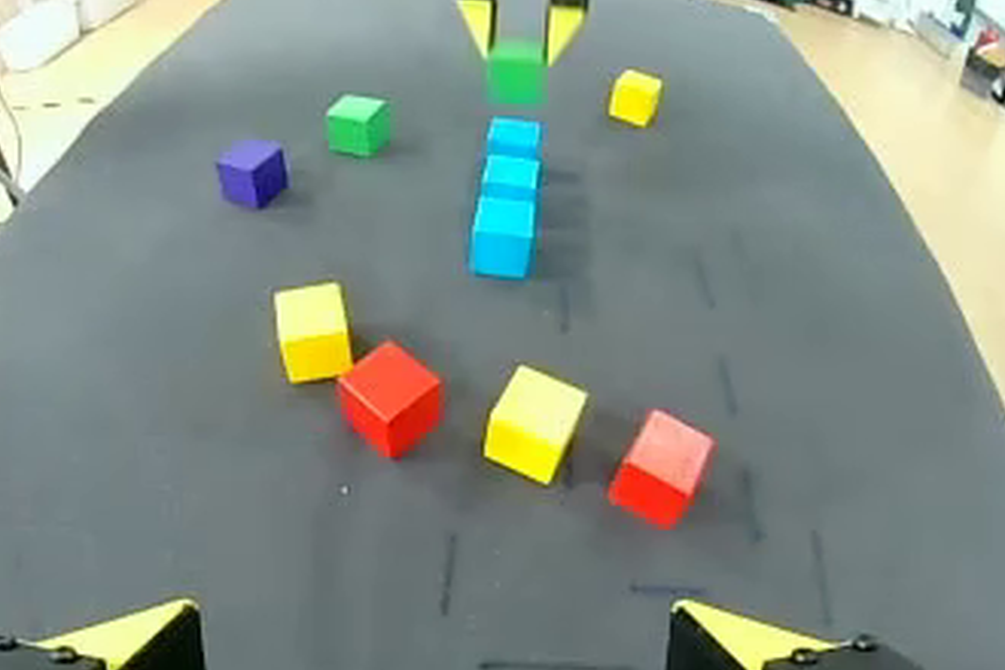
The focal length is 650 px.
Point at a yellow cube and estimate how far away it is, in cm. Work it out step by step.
Pixel: (537, 415)
Endpoints: (511, 466), (555, 379)
Size in the image = sqrt((555 - 511)**2 + (466 - 379)**2) = 97 px
Physical size ~ 3.9 cm
Depth = focal length * physical size / size in the image = 650 * 3.9 / 97 = 26.1 cm
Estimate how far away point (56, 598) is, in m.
0.217
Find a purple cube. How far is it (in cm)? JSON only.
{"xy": [251, 172], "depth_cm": 34.4}
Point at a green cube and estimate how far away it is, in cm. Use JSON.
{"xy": [360, 120], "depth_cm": 38.2}
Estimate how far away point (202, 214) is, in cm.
36.4
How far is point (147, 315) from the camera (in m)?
0.312
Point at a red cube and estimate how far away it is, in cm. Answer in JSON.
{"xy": [659, 476], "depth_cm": 23.3}
